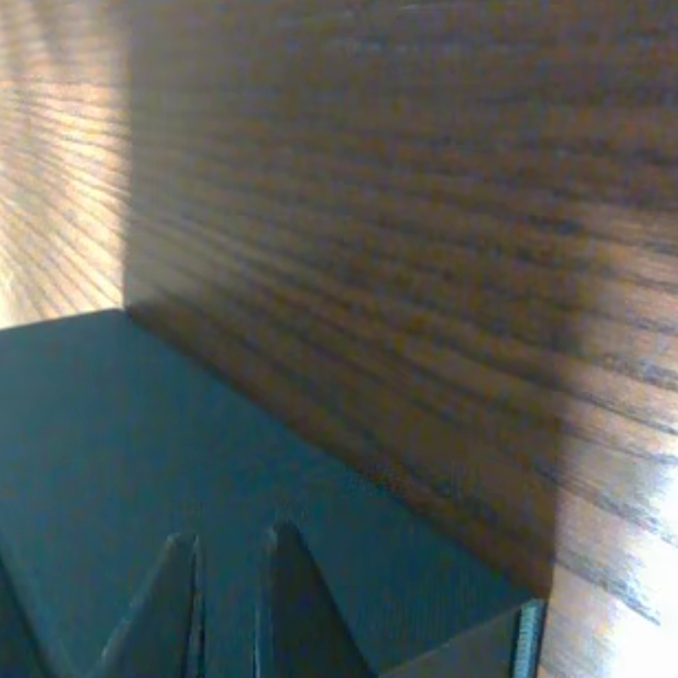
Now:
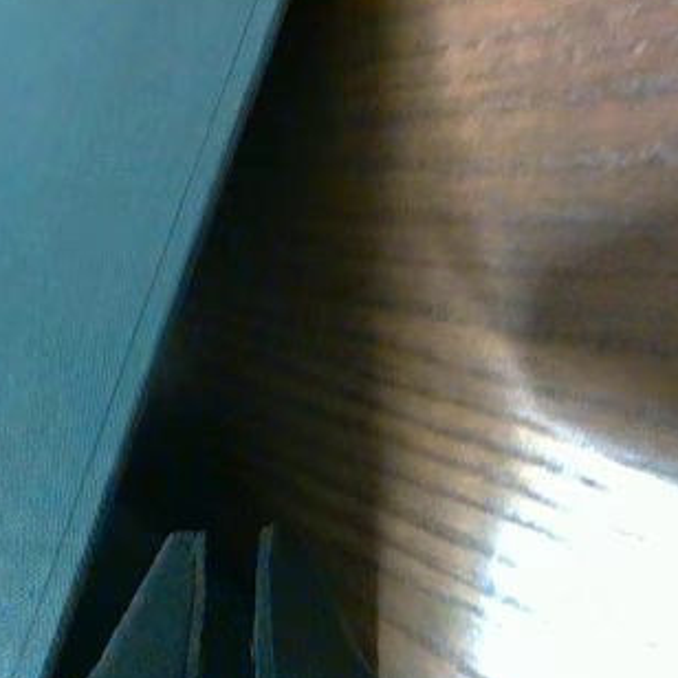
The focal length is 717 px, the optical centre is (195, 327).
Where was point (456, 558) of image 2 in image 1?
[675, 404]
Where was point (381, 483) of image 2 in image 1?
[574, 321]
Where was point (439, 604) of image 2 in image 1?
[644, 461]
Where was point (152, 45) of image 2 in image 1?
out of view
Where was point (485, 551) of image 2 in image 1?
out of view
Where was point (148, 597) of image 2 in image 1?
on the gripper
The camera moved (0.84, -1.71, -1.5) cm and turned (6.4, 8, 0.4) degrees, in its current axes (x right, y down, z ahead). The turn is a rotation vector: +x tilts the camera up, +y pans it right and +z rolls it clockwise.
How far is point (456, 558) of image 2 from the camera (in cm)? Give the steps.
Match in image 1: (675, 404)
Lens distortion: small
Without the rotation = (675, 404) rotated by (-6.4, -8, -0.4) degrees = (549, 474)
Disparity in x = 549 - 456 = 93 px
Pixels from centre = 549 - 195 = 354 px
Depth = (focal length · move right - pixels from centre · move ahead) / disparity = (717 · 0.84 - 354 · (-1.5)) / 93 = (602.28 - (-531)) / 93 = 1133.28 / 93 = 12.2 cm
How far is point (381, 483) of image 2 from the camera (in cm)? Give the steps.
Match in image 1: (574, 321)
Lens distortion: small
Without the rotation = (574, 321) rotated by (-6.4, -8, -0.4) degrees = (456, 397)
Disparity in y = 397 - 483 = -86 px
Pixels from centre = 397 - 327 = 70 px
Depth = (focal length · move down - pixels from centre · move ahead) / disparity = (717 · (-1.71) - 70 · (-1.5)) / (-86) = (-1226.07 - (-105)) / (-86) = -1121.07 / (-86) = 13.0 cm
